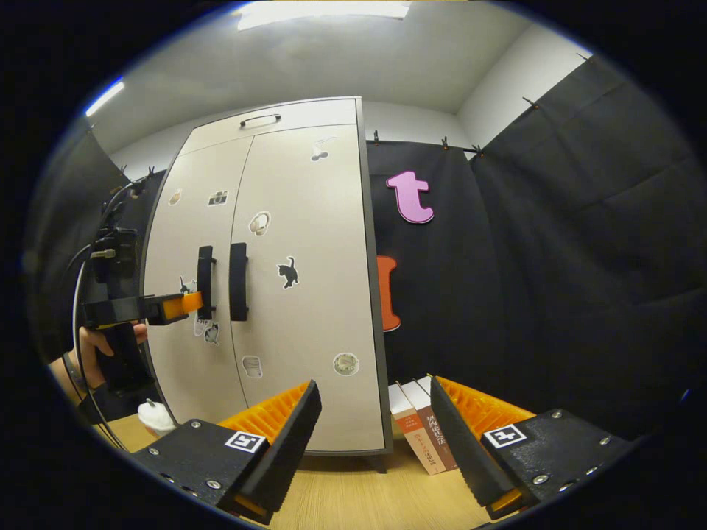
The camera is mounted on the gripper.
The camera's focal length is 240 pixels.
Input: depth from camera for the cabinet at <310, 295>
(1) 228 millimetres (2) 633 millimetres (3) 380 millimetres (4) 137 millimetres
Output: (3)
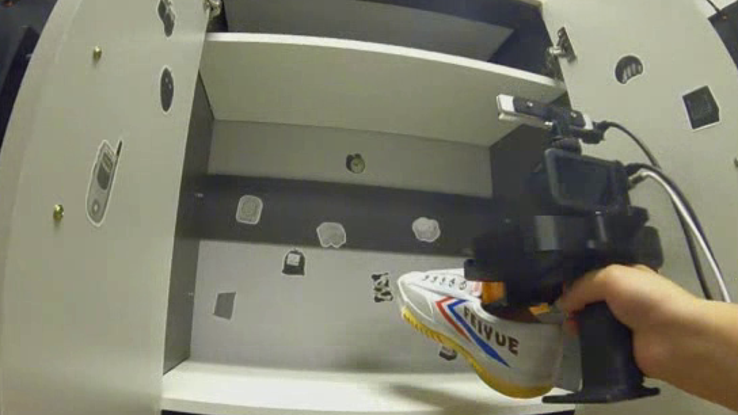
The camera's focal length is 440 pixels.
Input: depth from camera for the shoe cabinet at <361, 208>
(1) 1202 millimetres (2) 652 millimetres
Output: (2)
